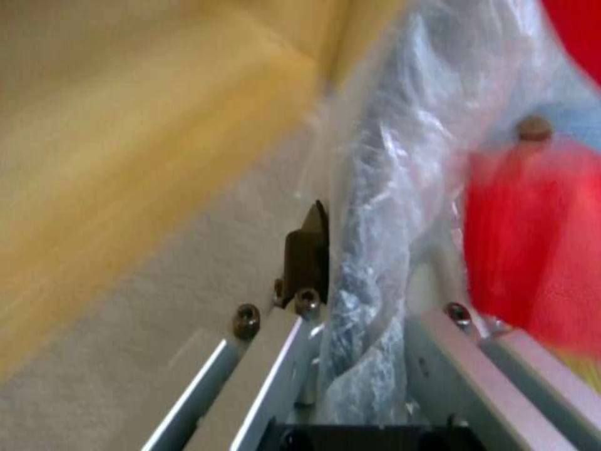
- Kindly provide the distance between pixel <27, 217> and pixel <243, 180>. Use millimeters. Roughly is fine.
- 272 mm.
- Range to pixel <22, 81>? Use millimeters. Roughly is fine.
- 382 mm.
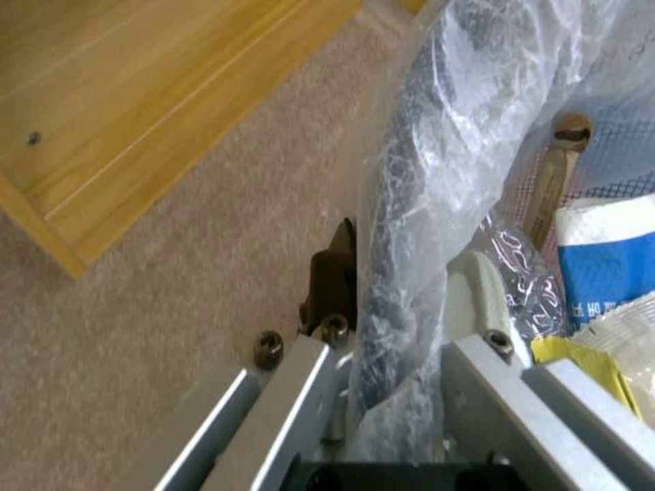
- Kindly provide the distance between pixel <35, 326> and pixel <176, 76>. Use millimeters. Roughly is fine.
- 264 mm.
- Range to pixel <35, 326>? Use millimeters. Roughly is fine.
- 362 mm.
